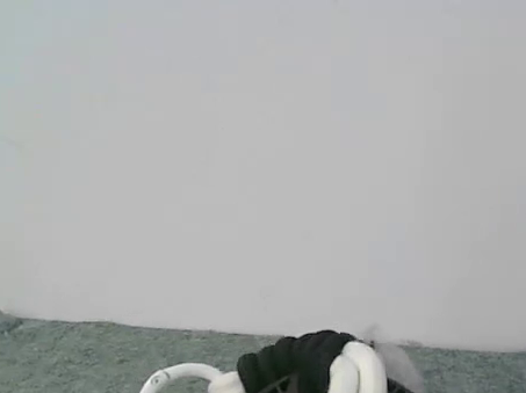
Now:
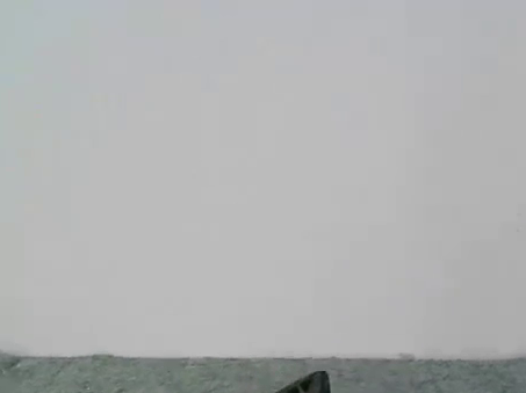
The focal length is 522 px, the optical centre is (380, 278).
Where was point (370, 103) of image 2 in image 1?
[394, 82]
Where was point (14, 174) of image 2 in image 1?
[20, 134]
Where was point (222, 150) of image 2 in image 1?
[236, 121]
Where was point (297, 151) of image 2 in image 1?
[314, 127]
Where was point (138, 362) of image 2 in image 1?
[141, 332]
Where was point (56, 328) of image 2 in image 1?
[59, 293]
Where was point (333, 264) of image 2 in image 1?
[344, 246]
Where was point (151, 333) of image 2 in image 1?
[155, 304]
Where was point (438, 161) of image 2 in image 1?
[460, 147]
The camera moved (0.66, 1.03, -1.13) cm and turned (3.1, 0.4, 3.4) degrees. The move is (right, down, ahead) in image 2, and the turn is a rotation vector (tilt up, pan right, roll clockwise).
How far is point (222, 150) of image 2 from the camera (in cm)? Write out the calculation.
Match in image 1: (236, 121)
Lens distortion: small
Corrected for the turn = (236, 121) rotated by (-3.1, -0.4, -3.4) degrees = (226, 160)
Parallax in y = 160 − 150 = 10 px
Pixels from centre = 160 − 278 = -118 px
Depth = (focal length × move down − pixels from centre × move ahead) / parallax = (522 × 1.03 − (-118) × (-1.13)) / 10 = (537.66 − 133.34) / 10 = 404.32 / 10 = 40.4 cm
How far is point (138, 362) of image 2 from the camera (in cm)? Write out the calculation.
Match in image 1: (141, 332)
Lens distortion: small
Corrected for the turn = (141, 332) rotated by (-3.1, -0.4, -3.4) degrees = (139, 375)
Parallax in y = 375 − 362 = 13 px
Pixels from centre = 375 − 278 = 97 px
Depth = (focal length × move down − pixels from centre × move ahead) / parallax = (522 × 1.03 − 97 × (-1.13)) / 13 = (537.66 − (-109.61)) / 13 = 647.27 / 13 = 49.8 cm
